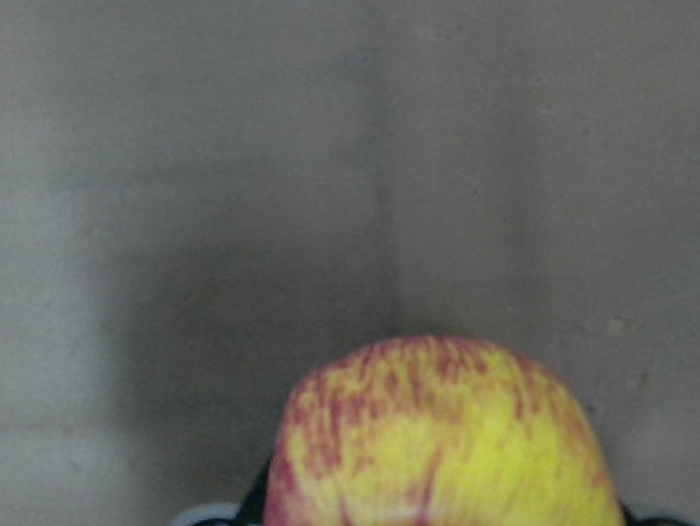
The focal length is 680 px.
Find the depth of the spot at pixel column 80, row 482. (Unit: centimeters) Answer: ~18.0 cm
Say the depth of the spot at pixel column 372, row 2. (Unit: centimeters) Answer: ~14.9 cm
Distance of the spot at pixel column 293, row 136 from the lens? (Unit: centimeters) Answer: ~15.6 cm
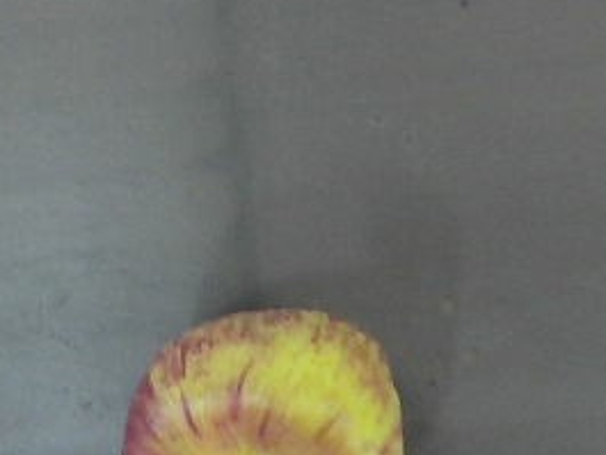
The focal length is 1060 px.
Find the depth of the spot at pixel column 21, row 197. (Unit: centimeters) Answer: ~27.7 cm
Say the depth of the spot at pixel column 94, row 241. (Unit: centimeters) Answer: ~27.7 cm
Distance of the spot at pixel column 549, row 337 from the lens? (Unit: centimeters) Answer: ~27.7 cm
